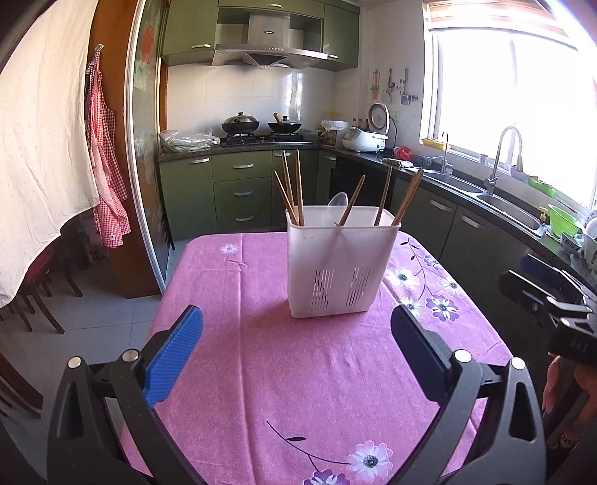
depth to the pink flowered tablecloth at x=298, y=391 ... 9 inches.
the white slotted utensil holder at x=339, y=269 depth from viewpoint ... 12 inches.
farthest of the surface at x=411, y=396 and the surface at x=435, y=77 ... The surface at x=435, y=77.
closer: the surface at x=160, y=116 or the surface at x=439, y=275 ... The surface at x=439, y=275.
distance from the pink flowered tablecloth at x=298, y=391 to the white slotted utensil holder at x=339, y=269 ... 6 inches.
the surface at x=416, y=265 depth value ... 19 inches.
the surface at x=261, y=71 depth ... 68 inches.
